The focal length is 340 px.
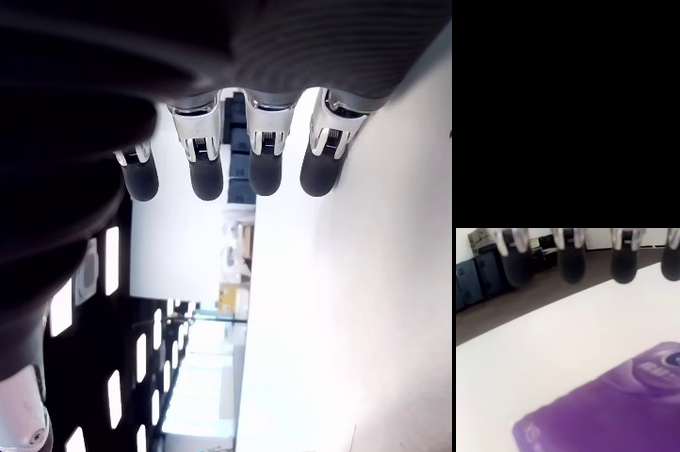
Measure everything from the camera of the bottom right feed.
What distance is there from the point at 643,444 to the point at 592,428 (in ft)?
0.07

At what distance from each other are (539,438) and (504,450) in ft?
0.44

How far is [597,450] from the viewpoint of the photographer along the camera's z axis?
105mm

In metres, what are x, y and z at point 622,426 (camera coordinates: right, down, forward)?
(0.018, 0.030, 0.112)

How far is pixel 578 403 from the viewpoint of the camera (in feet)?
0.45

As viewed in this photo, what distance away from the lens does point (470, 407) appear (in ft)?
1.09

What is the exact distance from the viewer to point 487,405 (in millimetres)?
326

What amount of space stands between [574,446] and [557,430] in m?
0.01

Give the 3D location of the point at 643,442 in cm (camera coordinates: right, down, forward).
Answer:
(2.3, 3.2, 10.1)

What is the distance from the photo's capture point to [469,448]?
0.848 ft

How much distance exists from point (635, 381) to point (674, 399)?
24 millimetres

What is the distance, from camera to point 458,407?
0.34 m

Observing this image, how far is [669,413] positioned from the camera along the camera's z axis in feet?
0.36

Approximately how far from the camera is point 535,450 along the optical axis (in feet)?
0.39

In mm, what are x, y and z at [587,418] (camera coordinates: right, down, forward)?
(7, 30, 123)

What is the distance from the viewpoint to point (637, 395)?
0.414 ft
